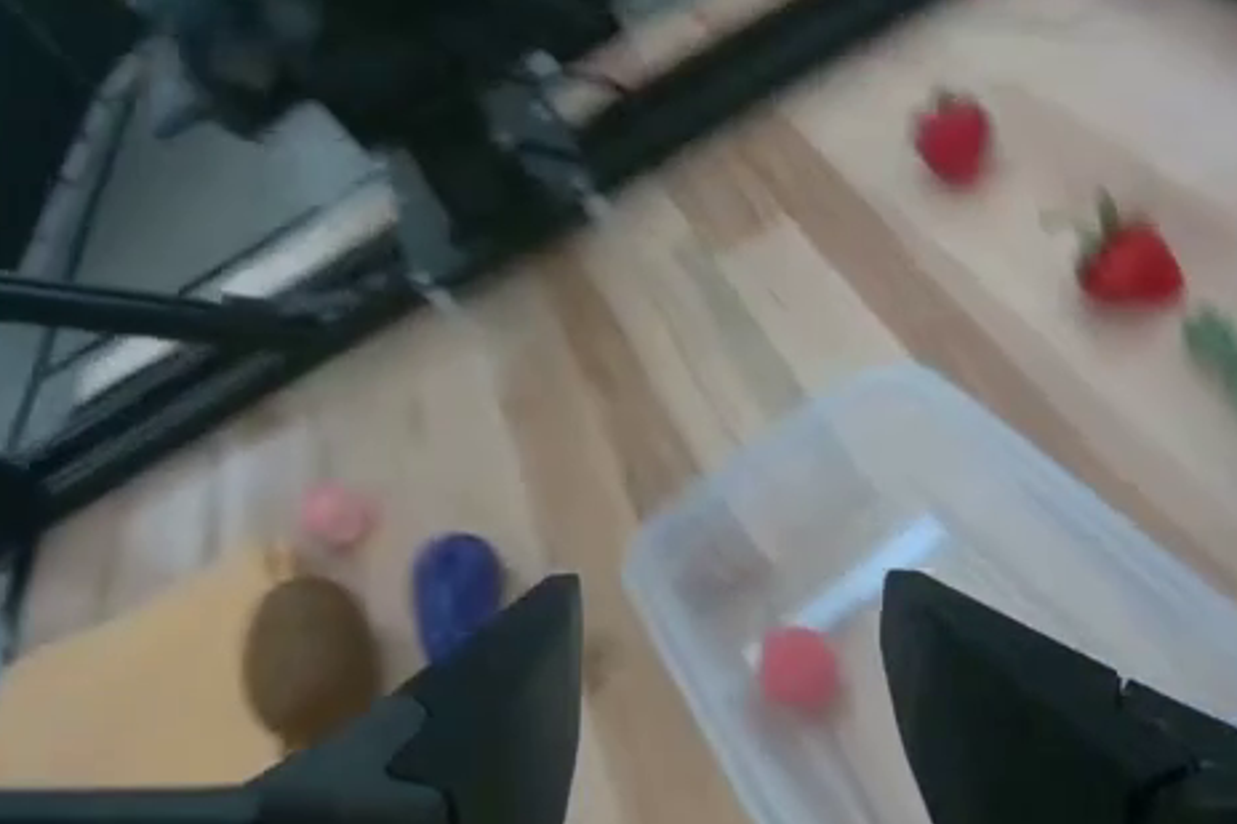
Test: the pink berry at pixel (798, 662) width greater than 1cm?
Yes
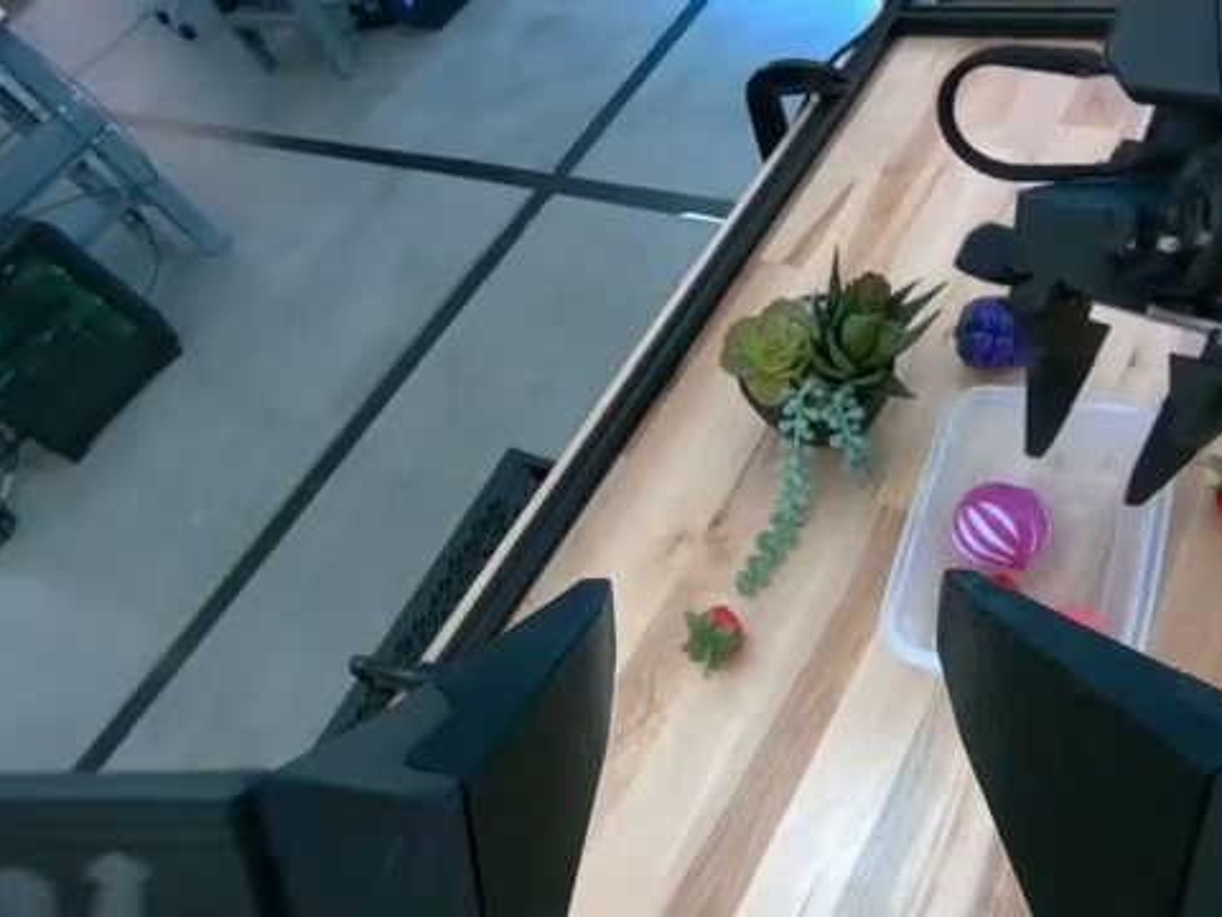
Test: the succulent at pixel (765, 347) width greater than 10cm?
No
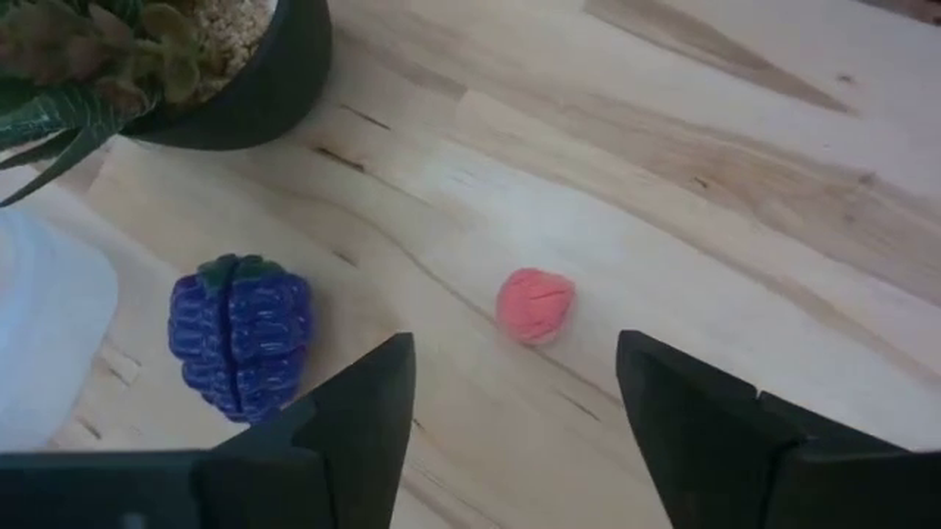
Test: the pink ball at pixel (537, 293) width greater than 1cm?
Yes
